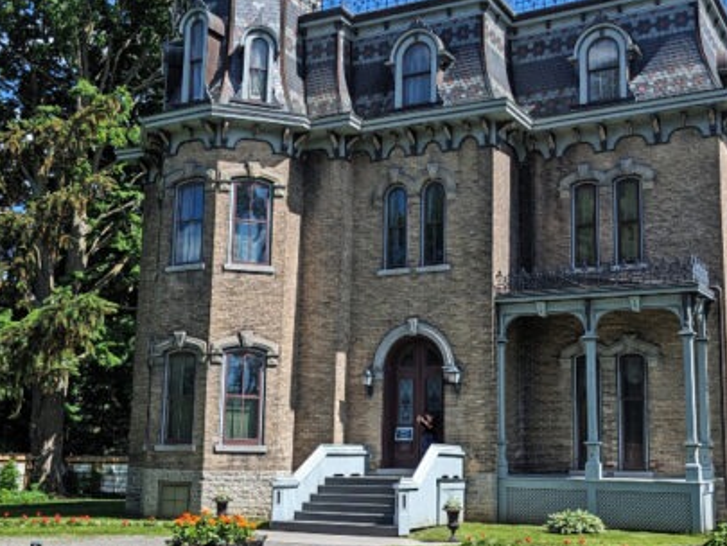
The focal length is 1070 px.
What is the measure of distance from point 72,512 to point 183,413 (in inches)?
144

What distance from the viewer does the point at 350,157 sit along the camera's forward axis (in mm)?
22756

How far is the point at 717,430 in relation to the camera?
19732 mm

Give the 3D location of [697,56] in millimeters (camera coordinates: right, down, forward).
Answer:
(6657, -4320, 20904)

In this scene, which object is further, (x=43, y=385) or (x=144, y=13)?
(x=144, y=13)

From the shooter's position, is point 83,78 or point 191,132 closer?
point 191,132

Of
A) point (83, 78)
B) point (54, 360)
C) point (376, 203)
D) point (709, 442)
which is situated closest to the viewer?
point (54, 360)

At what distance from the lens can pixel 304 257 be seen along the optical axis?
22.4 m

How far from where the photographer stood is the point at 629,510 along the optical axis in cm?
1848

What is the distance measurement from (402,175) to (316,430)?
5.51m

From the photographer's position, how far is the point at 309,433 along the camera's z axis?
2173 centimetres

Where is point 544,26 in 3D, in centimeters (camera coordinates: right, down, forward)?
(391, -532, 2282)

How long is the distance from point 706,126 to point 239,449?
11045mm

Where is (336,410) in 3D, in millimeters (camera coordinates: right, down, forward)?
(-535, 2764, 21593)

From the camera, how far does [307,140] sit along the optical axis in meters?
22.7

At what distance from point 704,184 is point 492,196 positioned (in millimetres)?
4096

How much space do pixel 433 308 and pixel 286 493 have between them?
4.74 metres

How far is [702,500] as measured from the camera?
18051mm

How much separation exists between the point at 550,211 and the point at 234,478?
27.3ft

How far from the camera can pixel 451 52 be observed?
22.6 metres

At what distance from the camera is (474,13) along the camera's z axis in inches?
887

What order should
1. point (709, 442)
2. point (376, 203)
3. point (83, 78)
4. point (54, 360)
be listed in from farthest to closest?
1. point (83, 78)
2. point (376, 203)
3. point (709, 442)
4. point (54, 360)
